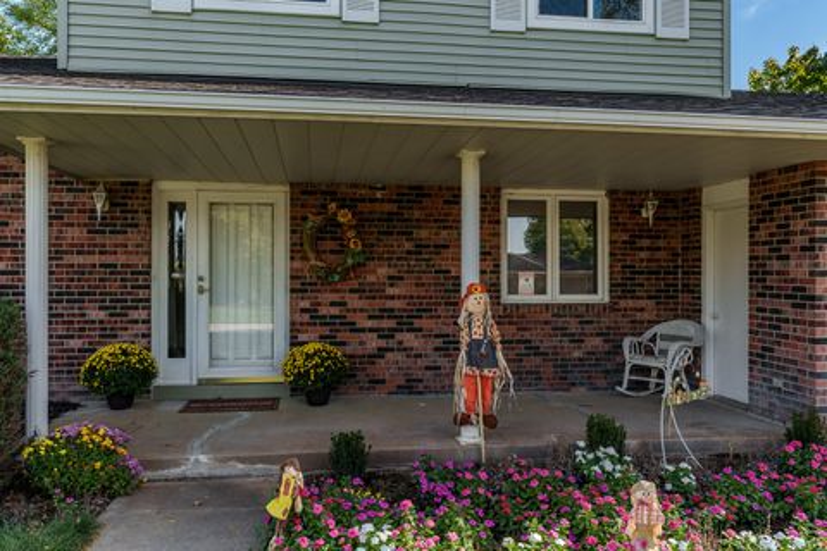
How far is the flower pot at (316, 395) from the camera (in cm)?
572.3
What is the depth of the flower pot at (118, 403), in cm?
562.5
